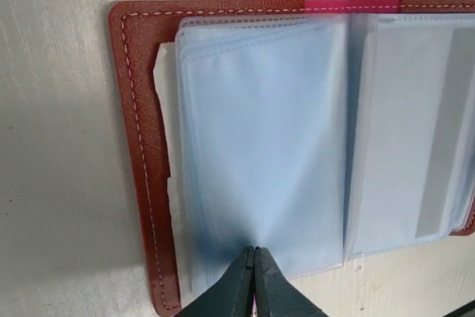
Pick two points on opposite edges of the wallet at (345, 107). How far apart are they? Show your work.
Real span ≈ 10.0 cm
Endpoints: (329, 0), (368, 252)
Span in the image = sqrt((368 - 329)^2 + (252 - 0)^2) = 255 px
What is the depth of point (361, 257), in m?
0.19
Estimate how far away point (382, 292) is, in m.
0.21
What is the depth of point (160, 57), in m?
0.11
